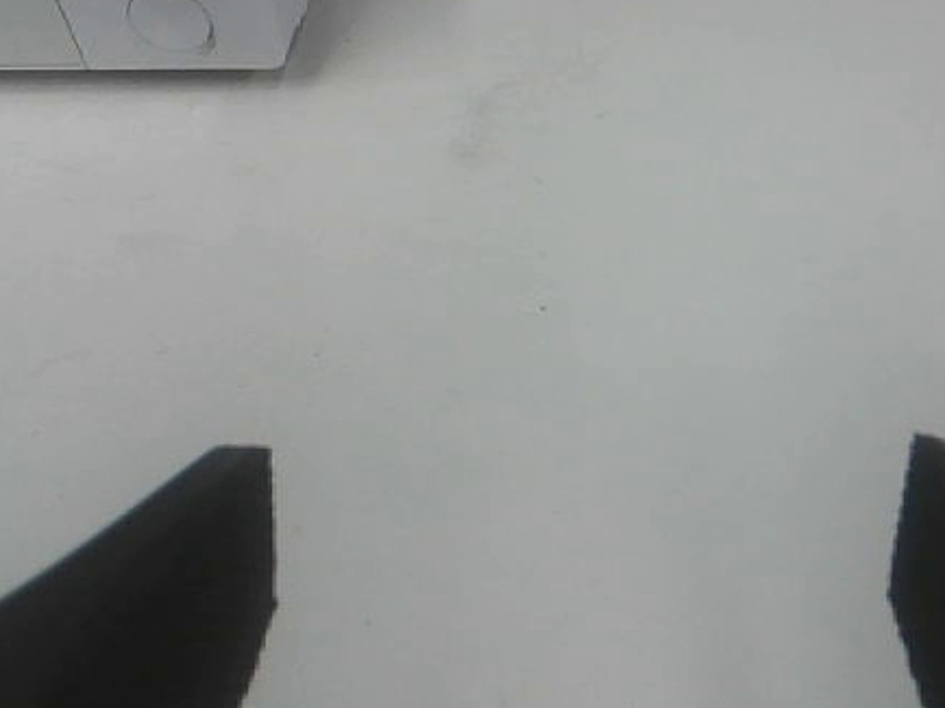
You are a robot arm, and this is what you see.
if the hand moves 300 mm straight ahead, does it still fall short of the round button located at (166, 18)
yes

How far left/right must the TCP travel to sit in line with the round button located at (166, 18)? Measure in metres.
0.179 m to the left

